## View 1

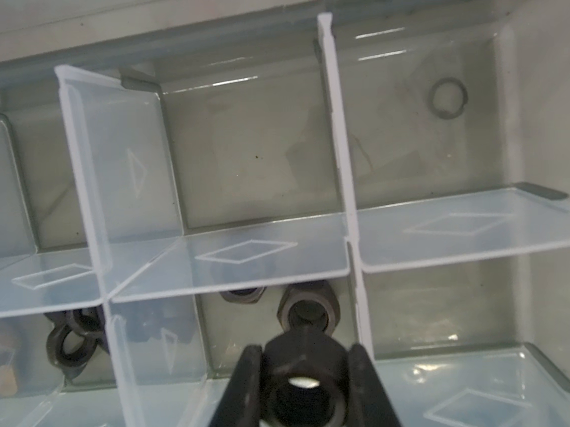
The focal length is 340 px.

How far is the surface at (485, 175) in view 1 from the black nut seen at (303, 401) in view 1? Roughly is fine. 4 inches
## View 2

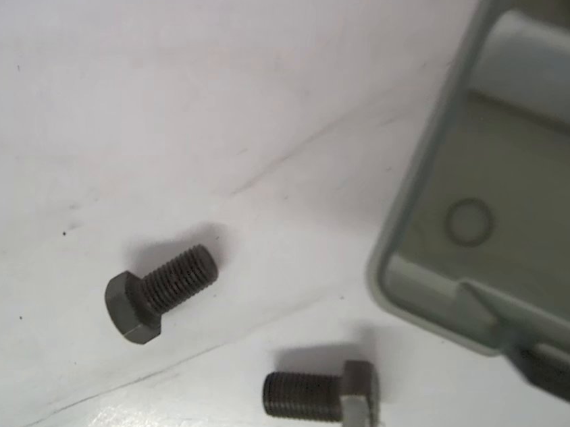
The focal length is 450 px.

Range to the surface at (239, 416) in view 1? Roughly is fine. 3 inches
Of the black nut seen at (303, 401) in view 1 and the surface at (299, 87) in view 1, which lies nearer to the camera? the black nut seen at (303, 401) in view 1
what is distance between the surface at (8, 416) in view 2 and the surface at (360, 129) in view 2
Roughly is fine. 8 inches
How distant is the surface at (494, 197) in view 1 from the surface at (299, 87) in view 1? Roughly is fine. 3 inches
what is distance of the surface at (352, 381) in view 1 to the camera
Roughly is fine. 3 inches
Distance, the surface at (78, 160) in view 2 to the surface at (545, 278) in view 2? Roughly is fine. 7 inches
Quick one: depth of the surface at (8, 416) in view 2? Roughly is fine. 8 inches
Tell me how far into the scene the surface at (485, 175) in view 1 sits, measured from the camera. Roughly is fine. 5 inches
